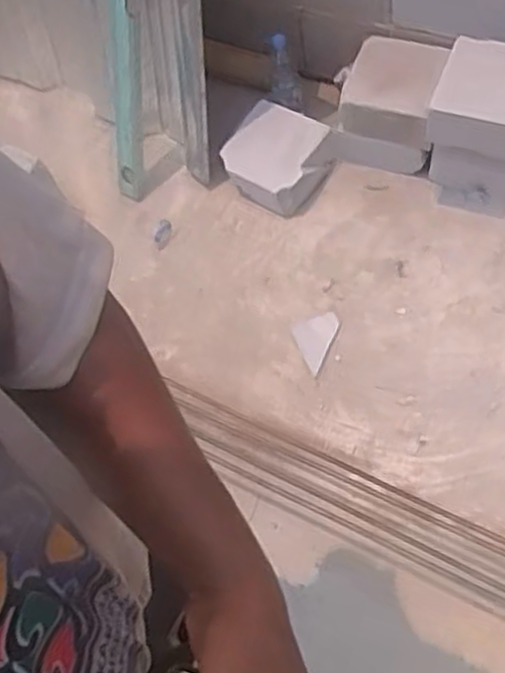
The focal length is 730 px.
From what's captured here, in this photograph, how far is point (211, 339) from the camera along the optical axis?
1722 mm

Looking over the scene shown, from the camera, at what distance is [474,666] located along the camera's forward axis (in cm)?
130.2

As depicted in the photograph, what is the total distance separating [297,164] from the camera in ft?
6.007

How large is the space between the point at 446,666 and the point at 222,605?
3.623 feet

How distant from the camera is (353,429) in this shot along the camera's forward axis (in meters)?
1.559

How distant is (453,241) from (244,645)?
5.005 feet

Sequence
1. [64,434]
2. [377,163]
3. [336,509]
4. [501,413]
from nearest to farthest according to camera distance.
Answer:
[64,434] < [336,509] < [501,413] < [377,163]

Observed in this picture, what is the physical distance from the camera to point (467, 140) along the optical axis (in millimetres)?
1611

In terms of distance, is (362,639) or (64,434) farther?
(362,639)

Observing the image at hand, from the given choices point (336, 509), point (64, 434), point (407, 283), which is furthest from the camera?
point (407, 283)

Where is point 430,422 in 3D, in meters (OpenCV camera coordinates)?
(0.384, 0.185, 1.531)

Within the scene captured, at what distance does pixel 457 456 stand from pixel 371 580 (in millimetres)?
310

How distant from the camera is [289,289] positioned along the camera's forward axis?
178.7cm

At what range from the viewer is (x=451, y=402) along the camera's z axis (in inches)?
60.50

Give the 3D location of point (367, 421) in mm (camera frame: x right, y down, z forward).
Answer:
(251, 185, 1561)

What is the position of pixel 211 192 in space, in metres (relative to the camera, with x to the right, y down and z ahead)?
(-0.107, -0.393, 1.999)

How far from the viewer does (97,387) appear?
415 millimetres

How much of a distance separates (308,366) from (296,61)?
944mm

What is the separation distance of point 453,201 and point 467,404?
0.583 metres

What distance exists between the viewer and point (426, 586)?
4.554ft

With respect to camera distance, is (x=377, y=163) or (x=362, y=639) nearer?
(x=362, y=639)

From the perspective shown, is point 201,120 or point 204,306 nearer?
point 204,306

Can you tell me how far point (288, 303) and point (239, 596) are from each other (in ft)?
4.543
